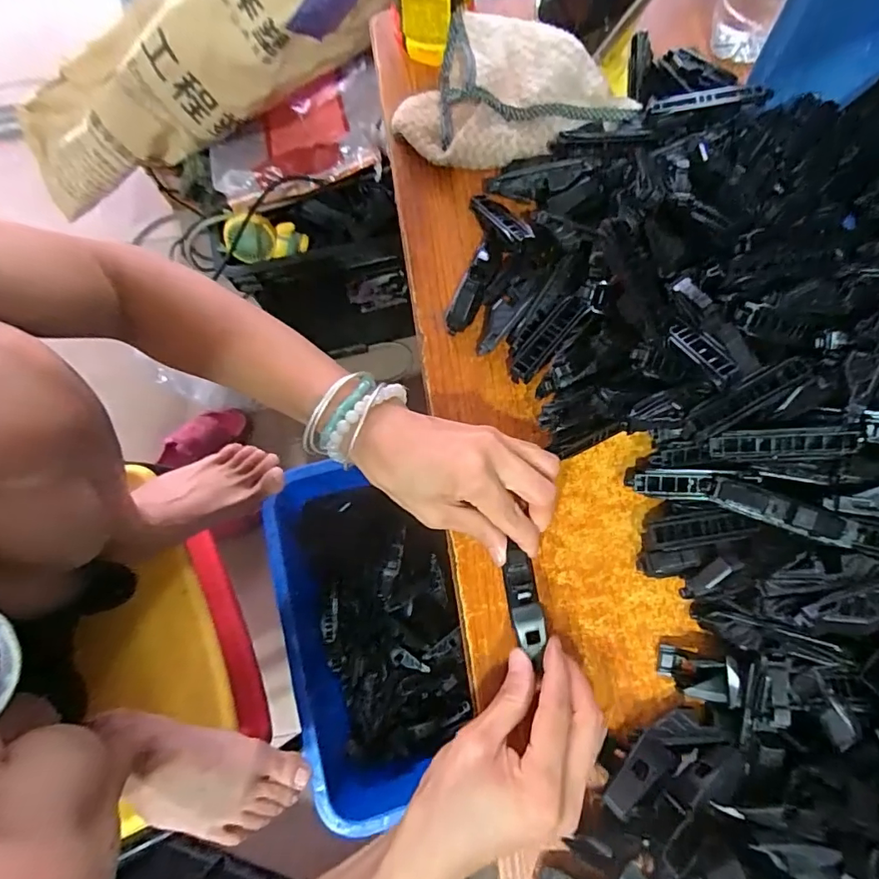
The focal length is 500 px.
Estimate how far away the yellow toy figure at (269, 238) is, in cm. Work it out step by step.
Edge pixels: (222, 239), (308, 239)
Real span ≈ 12.6 cm
Apparent span = 308 − 222 = 86 px
Depth = focal length × real span ÷ apparent span = 500 × 12.6 ÷ 86 = 73.3 cm
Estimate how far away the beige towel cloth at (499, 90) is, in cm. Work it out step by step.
Edge pixels: (396, 109), (635, 109)
Real span ≈ 18.4 cm
Apparent span = 635 − 396 = 239 px
Depth = focal length × real span ÷ apparent span = 500 × 18.4 ÷ 239 = 38.5 cm
